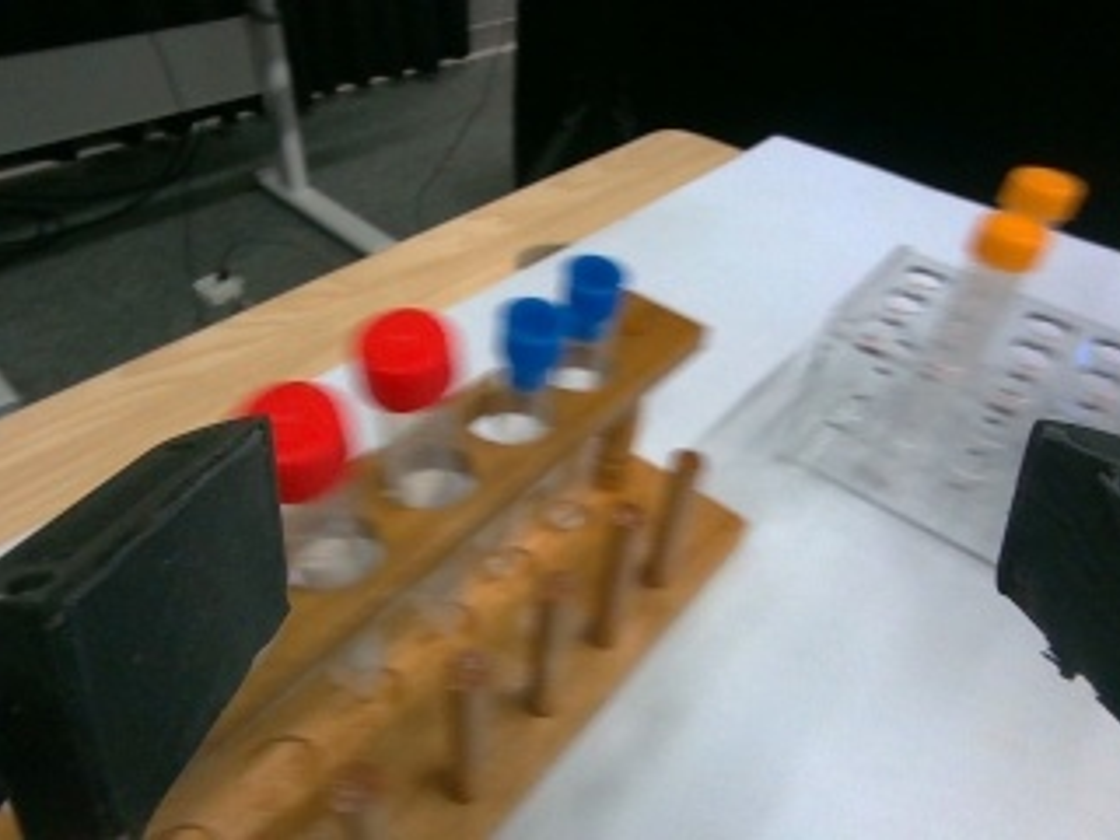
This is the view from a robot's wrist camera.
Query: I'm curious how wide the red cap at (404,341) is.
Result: 17 millimeters.
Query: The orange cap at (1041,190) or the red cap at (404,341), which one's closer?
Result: The red cap.
